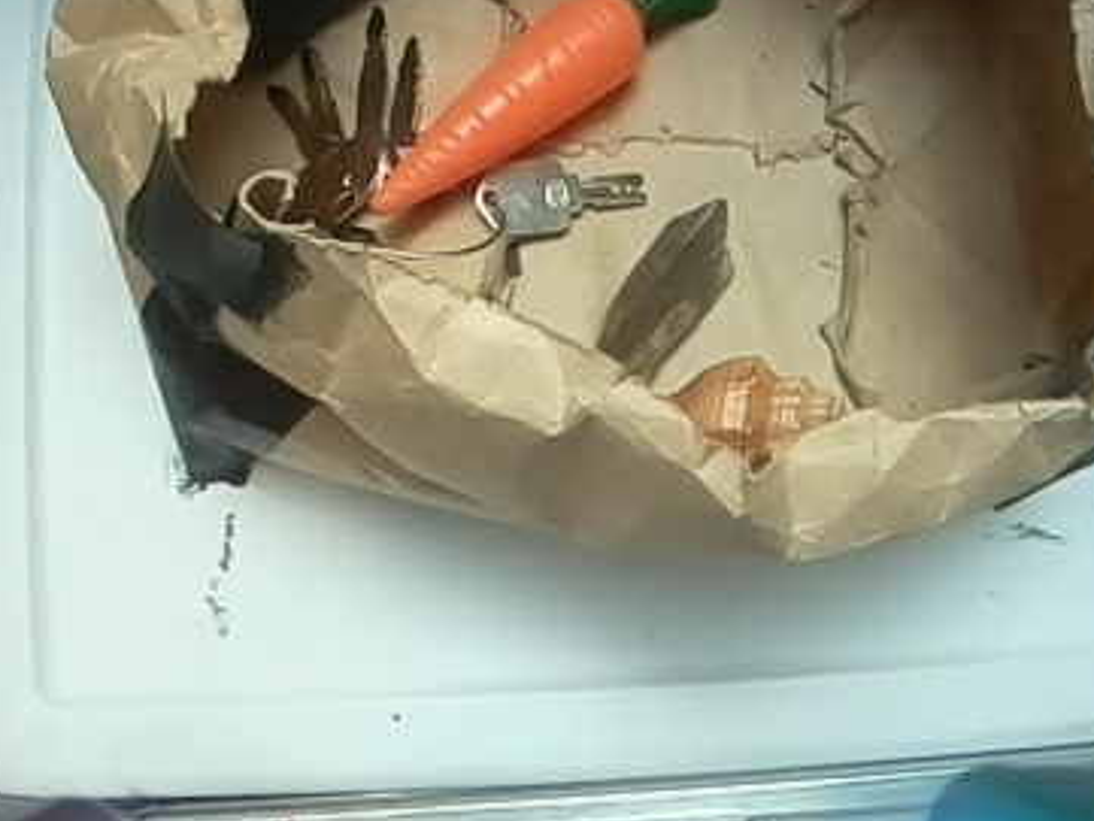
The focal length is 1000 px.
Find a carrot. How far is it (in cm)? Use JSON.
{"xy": [580, 53], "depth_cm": 28.7}
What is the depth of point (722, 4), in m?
0.313
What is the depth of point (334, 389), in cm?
19.7
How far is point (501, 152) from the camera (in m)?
0.293
